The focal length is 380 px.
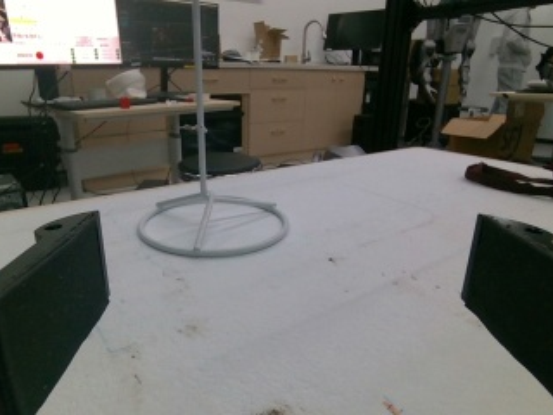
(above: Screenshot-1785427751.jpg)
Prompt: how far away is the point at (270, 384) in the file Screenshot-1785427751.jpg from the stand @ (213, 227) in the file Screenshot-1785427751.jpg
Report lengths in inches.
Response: That's roughly 7.5 inches.

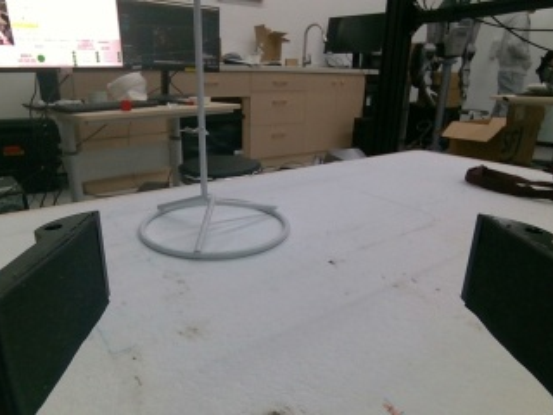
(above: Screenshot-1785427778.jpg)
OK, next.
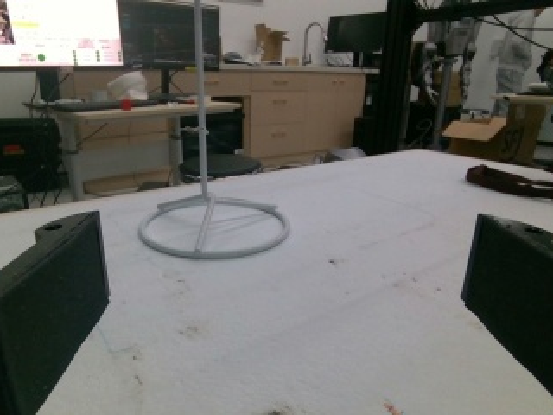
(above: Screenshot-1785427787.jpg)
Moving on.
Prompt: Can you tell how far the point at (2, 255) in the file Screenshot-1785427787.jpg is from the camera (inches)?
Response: Maybe 11.0 inches.

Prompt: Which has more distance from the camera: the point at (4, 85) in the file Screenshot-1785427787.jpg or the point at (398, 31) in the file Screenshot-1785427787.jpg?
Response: It would be the point at (4, 85) in the file Screenshot-1785427787.jpg.

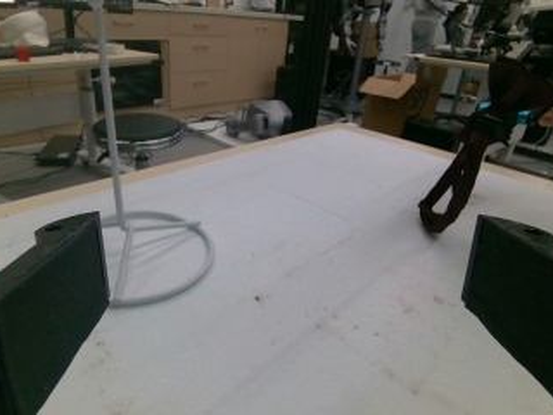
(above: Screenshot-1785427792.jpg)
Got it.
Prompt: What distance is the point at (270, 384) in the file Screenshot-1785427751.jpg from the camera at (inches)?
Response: 6.9 inches, roughly.

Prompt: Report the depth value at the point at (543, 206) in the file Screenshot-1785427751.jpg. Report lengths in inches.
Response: Depth: 17.1 inches.

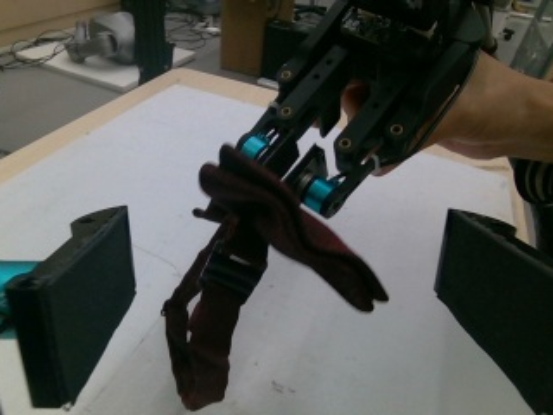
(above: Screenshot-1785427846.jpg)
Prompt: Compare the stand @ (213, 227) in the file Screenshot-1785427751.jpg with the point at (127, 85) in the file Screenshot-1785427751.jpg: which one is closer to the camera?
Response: The stand @ (213, 227) in the file Screenshot-1785427751.jpg.

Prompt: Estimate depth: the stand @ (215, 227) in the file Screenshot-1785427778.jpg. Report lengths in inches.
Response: About 13.8 inches from the camera.

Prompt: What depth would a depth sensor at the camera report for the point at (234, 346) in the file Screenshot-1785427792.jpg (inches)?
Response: Estimated at 9.7 inches.

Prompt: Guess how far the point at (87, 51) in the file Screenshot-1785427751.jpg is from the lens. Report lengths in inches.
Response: About 60.7 inches.

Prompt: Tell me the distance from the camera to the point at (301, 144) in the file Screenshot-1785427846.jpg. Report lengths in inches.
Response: Approximately 19.6 inches.

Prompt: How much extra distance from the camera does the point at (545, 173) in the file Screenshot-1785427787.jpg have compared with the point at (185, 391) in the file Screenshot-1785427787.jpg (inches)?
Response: Something like 16.4 inches.

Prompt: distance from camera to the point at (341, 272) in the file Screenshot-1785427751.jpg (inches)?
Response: Its depth is about 10.9 inches.

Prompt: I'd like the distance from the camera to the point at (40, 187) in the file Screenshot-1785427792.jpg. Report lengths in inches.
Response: I'd estimate 69.2 inches.

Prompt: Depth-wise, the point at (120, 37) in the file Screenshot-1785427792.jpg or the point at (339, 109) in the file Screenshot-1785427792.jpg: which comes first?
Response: the point at (120, 37) in the file Screenshot-1785427792.jpg

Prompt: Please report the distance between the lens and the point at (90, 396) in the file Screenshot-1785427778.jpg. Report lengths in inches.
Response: Maybe 6.3 inches.

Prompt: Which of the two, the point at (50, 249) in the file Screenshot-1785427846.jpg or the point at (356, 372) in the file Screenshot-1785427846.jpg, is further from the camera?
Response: My answer is the point at (50, 249) in the file Screenshot-1785427846.jpg.

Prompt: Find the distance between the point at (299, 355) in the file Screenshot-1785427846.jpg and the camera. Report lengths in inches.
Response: The point at (299, 355) in the file Screenshot-1785427846.jpg sits about 10.8 inches away.

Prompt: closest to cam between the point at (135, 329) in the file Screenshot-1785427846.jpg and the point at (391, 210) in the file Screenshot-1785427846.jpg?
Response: The point at (135, 329) in the file Screenshot-1785427846.jpg is closer.

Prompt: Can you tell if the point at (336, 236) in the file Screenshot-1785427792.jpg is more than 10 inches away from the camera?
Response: yes

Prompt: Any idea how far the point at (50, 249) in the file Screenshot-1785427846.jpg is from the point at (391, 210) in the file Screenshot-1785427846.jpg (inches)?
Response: I get 13.4 inches.

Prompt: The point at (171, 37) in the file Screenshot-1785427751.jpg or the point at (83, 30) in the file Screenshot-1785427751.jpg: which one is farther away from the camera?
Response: The point at (171, 37) in the file Screenshot-1785427751.jpg sits farther back.

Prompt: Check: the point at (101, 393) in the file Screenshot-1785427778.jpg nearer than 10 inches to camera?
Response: yes

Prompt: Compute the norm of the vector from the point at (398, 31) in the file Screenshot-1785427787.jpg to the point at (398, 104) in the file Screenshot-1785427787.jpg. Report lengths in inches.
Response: roughly 10.3 inches

